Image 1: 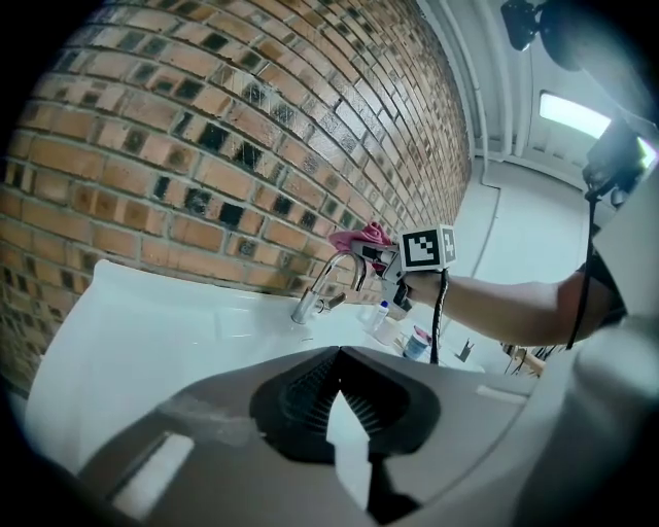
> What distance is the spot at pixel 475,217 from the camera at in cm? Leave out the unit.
115.7
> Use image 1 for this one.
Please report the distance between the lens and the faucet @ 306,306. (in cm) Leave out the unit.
42.2
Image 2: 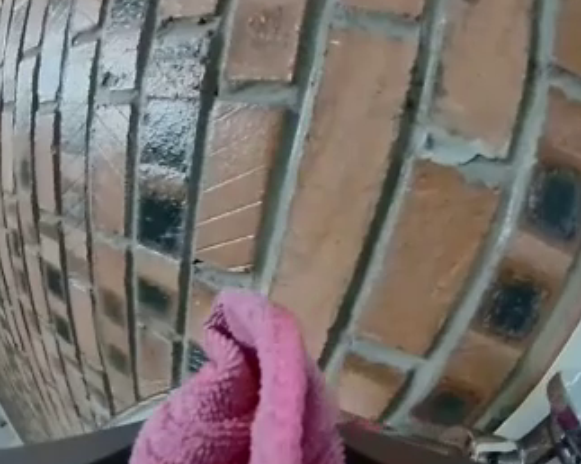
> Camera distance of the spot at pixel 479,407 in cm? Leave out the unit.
14.6
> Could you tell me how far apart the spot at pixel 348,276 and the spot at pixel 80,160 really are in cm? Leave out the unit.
24.7
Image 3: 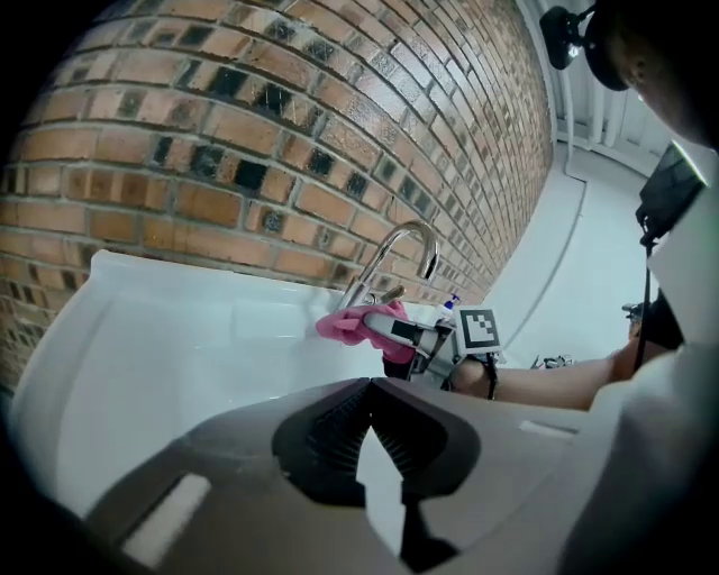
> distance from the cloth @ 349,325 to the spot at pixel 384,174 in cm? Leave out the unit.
30.4
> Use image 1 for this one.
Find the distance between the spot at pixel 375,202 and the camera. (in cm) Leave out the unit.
51.5
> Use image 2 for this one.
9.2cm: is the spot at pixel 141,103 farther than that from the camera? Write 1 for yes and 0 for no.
1
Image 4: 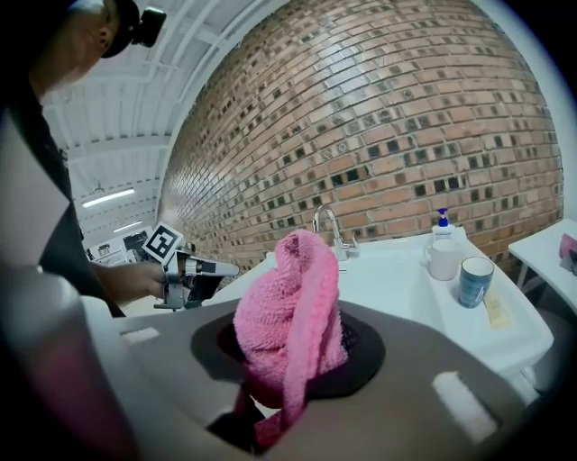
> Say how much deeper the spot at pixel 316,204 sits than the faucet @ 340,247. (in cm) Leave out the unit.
8.6
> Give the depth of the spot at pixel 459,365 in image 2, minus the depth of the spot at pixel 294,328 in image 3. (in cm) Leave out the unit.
-15.2
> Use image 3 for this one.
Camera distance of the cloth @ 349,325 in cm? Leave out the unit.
25.6
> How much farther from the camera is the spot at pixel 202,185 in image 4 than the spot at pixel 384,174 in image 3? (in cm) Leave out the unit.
85.7
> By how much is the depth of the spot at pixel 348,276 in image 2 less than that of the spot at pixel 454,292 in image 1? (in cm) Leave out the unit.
5.0
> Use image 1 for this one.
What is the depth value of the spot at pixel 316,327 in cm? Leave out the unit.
46.3
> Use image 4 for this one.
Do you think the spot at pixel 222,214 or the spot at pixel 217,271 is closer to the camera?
spot at pixel 217,271
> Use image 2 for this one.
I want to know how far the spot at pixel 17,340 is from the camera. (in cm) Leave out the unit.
37.5
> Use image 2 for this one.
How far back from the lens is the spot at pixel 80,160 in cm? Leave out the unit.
20.5
